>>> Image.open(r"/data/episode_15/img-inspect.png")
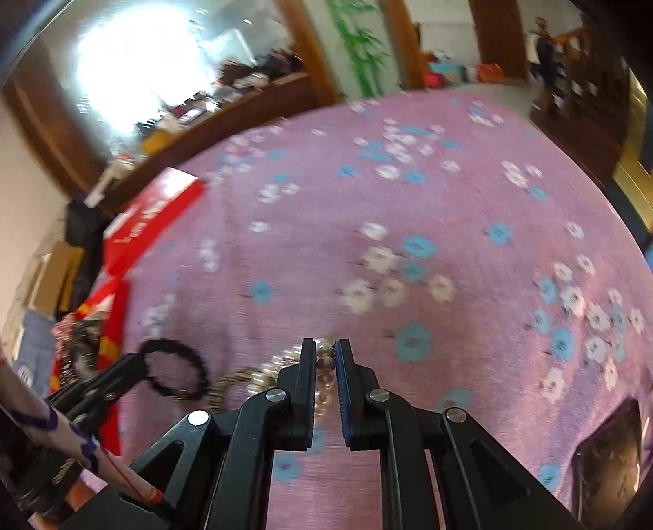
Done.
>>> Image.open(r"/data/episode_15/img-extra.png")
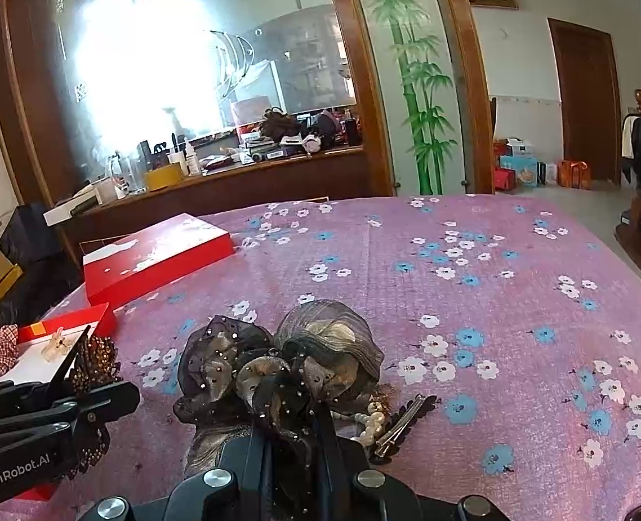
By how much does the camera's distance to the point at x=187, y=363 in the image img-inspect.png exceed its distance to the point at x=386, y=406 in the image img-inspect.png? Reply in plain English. The difference in camera distance, the point at x=187, y=363 in the image img-inspect.png minus the point at x=386, y=406 in the image img-inspect.png, is 12.6 cm.
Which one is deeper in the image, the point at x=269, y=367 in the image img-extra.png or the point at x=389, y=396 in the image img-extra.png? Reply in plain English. Seen from the camera, of the point at x=389, y=396 in the image img-extra.png and the point at x=269, y=367 in the image img-extra.png the further one is the point at x=389, y=396 in the image img-extra.png.
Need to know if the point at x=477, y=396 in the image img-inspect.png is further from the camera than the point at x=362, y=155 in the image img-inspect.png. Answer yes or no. No.
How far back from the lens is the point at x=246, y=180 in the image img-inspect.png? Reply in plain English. The camera is separated from the point at x=246, y=180 in the image img-inspect.png by 35.8 cm.
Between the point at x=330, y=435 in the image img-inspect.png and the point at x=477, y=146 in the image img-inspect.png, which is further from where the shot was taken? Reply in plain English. Seen from the camera, of the point at x=477, y=146 in the image img-inspect.png and the point at x=330, y=435 in the image img-inspect.png the further one is the point at x=477, y=146 in the image img-inspect.png.
